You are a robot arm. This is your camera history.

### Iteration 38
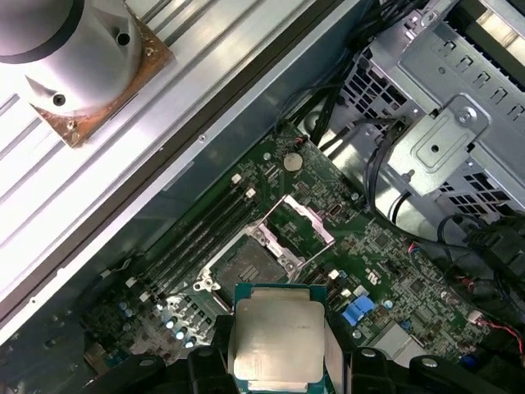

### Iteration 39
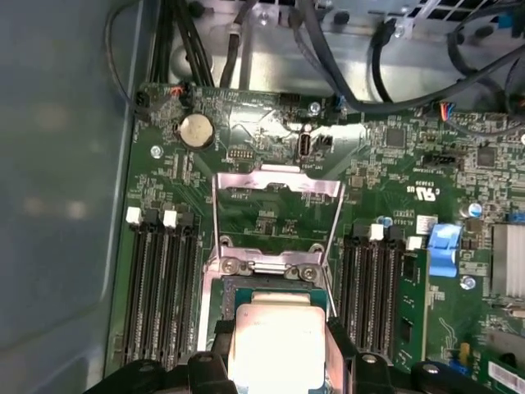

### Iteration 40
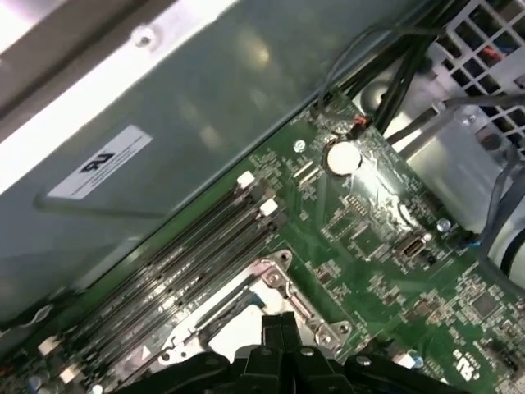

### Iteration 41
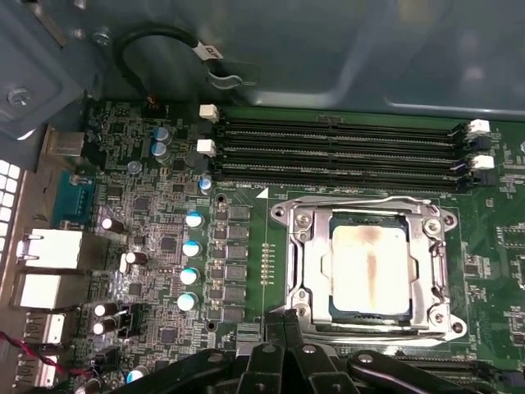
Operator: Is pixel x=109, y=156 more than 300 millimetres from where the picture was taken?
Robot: no
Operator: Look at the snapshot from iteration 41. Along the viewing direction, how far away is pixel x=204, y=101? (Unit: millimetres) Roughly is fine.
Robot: 191
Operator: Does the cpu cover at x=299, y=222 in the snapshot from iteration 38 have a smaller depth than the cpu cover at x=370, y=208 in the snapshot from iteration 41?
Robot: no
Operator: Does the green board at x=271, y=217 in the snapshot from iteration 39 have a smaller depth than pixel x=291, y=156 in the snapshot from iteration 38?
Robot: yes
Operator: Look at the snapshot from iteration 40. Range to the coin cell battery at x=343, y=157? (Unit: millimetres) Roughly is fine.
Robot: 198
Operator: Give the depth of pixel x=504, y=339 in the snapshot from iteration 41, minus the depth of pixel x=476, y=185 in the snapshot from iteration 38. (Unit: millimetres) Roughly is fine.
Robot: -121
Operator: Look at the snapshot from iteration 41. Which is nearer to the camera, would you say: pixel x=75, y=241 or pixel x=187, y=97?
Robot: pixel x=75, y=241
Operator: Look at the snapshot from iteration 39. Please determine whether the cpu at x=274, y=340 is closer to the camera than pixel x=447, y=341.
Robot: yes
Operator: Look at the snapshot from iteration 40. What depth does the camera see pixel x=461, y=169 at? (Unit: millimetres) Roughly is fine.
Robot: 215
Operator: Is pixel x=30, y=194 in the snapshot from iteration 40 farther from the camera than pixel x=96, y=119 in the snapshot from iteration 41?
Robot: no
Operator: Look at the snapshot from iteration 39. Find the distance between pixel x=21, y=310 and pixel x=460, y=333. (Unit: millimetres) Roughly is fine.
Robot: 224
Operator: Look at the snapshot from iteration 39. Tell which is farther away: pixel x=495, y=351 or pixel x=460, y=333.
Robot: pixel x=460, y=333
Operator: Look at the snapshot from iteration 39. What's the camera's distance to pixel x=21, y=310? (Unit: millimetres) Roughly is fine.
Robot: 119
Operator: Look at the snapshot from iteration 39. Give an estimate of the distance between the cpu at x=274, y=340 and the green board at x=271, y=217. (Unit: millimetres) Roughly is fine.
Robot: 72
